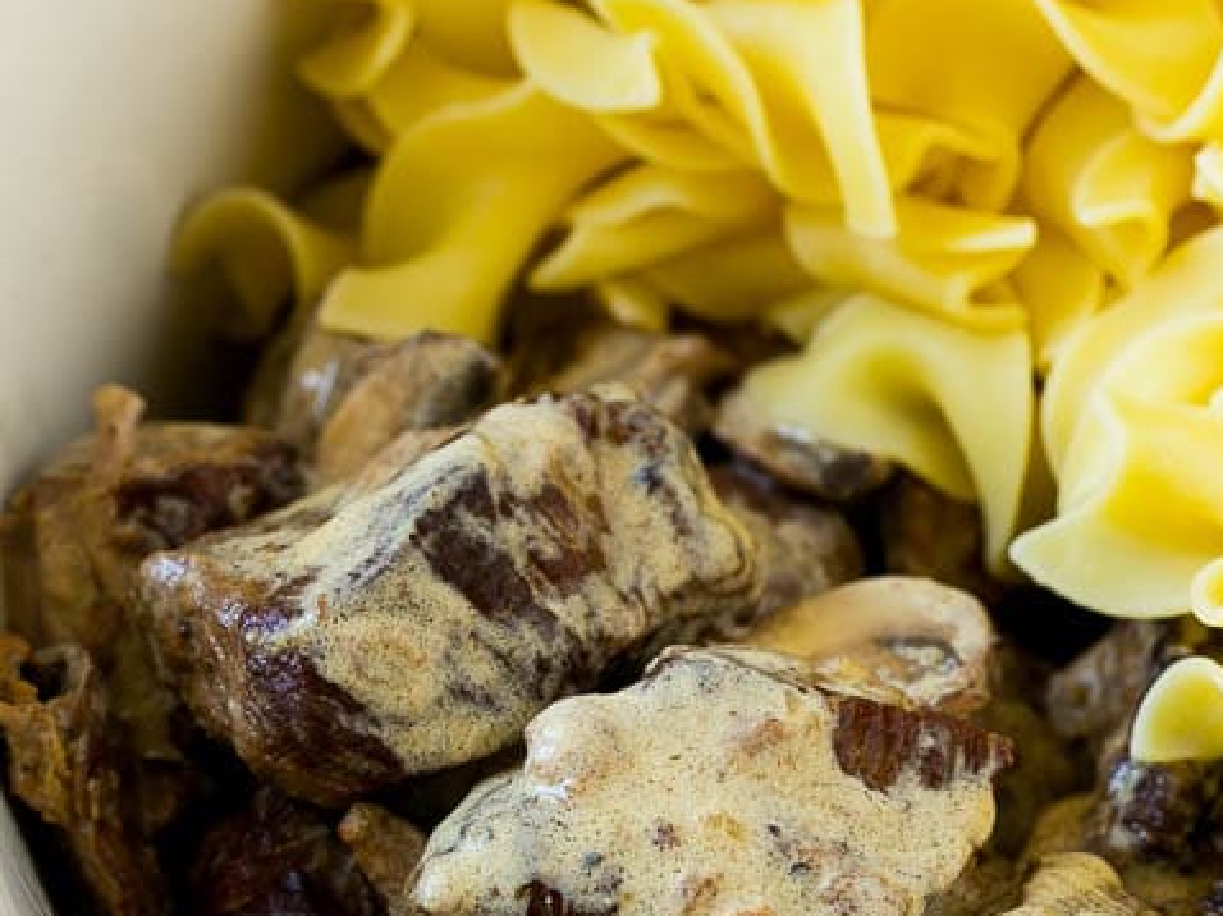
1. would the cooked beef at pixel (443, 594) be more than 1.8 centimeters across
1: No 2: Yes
2
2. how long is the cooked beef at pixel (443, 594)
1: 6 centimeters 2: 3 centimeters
1
